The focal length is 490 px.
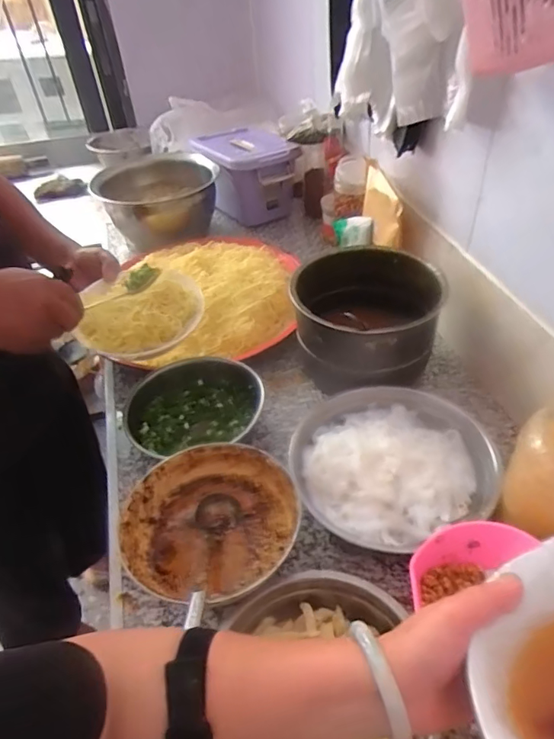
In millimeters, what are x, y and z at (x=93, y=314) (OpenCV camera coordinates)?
(-261, -77, 720)

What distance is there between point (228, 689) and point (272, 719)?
3.2 centimetres

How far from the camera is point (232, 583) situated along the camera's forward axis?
1.800 feet

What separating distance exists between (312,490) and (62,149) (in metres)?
1.881

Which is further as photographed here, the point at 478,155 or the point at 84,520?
the point at 84,520

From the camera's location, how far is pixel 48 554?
0.894m

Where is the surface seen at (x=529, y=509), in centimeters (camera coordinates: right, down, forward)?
(25.5, 14.2, 48.2)

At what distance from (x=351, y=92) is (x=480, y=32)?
39.4 cm

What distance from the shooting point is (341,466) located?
0.633m

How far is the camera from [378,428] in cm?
68.0

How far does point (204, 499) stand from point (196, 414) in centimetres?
18.6

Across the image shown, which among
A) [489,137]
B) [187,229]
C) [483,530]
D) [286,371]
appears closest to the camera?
[483,530]

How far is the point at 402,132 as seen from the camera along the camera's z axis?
804mm

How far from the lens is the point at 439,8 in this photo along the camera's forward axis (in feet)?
2.111

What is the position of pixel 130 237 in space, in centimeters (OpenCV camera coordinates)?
(-35.0, -31.4, 121.9)

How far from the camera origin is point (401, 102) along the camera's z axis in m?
0.796

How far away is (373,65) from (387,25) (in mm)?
140

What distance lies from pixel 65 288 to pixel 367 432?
0.418 metres

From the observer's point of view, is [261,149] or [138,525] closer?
[138,525]

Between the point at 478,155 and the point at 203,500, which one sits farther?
the point at 478,155

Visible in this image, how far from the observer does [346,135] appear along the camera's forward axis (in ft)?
3.719

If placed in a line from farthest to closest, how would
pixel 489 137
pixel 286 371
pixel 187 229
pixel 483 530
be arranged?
pixel 187 229 → pixel 286 371 → pixel 489 137 → pixel 483 530

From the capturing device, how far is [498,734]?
0.259 metres
